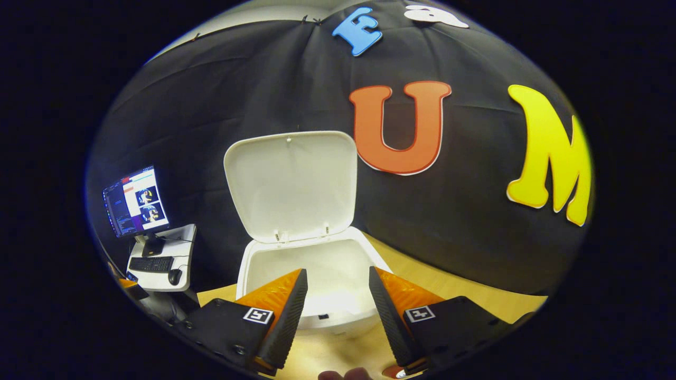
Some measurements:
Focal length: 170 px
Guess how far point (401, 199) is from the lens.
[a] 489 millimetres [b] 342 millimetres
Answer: a
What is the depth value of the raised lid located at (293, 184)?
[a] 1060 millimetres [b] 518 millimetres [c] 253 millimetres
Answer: c
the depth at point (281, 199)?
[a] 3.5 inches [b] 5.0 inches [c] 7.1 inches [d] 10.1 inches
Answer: d
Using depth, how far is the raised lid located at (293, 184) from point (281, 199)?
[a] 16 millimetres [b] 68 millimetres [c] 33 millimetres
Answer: c
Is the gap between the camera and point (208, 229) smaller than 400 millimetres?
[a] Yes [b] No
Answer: b
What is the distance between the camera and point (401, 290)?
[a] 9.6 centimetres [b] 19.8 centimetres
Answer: a
